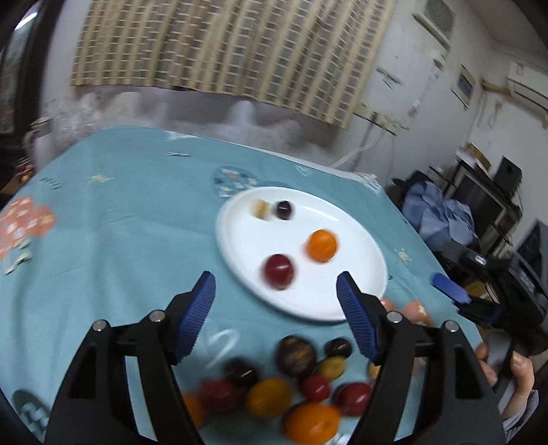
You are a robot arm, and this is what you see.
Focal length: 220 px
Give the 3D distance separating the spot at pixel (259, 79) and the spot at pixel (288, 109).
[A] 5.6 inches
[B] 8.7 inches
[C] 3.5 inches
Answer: B
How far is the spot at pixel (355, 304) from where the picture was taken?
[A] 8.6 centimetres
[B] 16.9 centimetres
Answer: A
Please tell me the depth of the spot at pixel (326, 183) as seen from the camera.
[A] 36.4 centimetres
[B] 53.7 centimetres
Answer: B
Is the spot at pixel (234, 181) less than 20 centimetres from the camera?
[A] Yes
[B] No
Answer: B
